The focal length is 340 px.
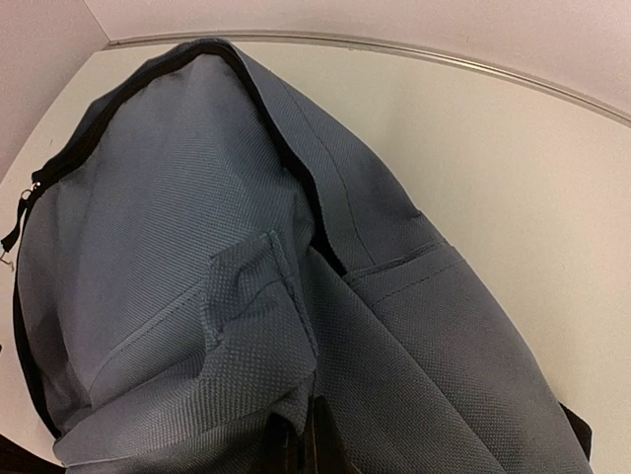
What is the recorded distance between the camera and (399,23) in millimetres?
330

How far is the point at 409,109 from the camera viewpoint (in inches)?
11.50

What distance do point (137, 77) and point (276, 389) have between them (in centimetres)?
21.5

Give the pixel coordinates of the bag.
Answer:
[197, 267]

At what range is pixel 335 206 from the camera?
14.1 centimetres

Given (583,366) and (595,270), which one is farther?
(595,270)

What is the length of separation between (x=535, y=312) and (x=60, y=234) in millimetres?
355

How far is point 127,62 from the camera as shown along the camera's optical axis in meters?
0.415

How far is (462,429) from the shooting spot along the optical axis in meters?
0.096

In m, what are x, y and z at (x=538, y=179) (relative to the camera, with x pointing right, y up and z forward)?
(0.198, 0.050, 0.244)

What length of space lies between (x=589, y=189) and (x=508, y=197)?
0.299 ft

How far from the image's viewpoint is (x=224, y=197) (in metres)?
0.122

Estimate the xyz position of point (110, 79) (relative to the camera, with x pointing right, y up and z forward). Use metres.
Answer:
(-0.292, 0.233, 0.407)

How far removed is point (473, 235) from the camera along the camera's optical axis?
236mm

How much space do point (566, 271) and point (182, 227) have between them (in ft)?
0.867

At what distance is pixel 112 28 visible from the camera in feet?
1.559

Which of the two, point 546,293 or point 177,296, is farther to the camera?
point 546,293
